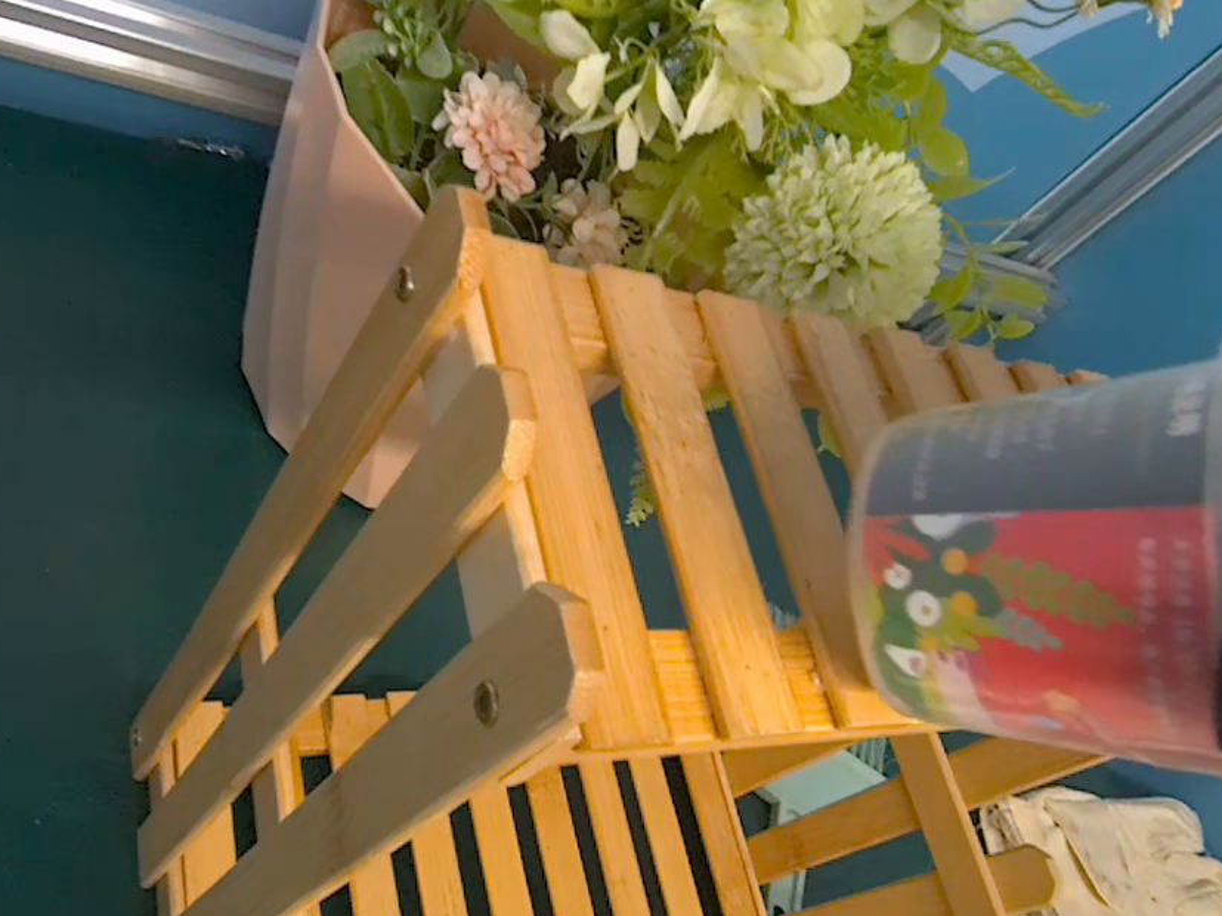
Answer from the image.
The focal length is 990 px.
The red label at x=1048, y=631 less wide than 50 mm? yes
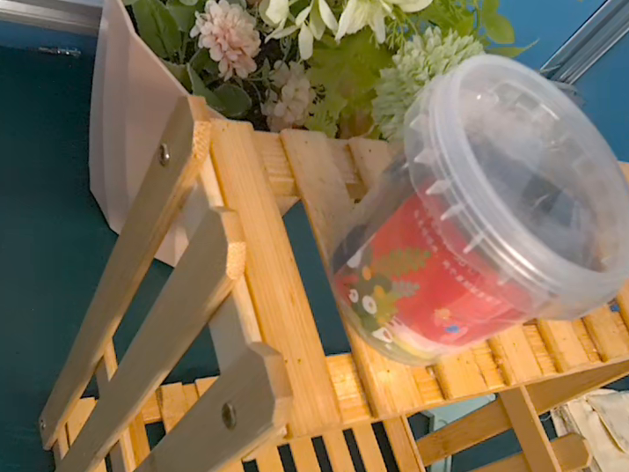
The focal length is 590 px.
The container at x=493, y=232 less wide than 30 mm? no
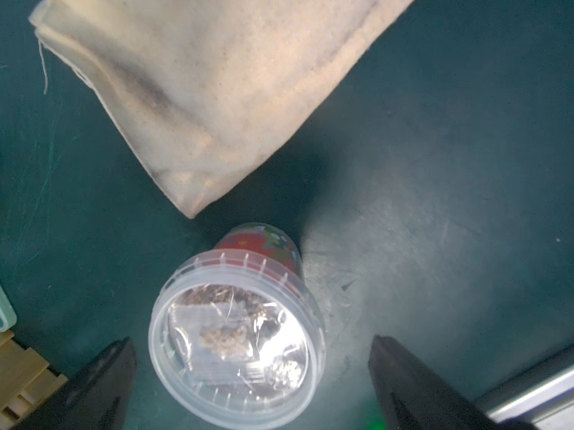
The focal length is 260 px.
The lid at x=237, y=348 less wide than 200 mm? yes
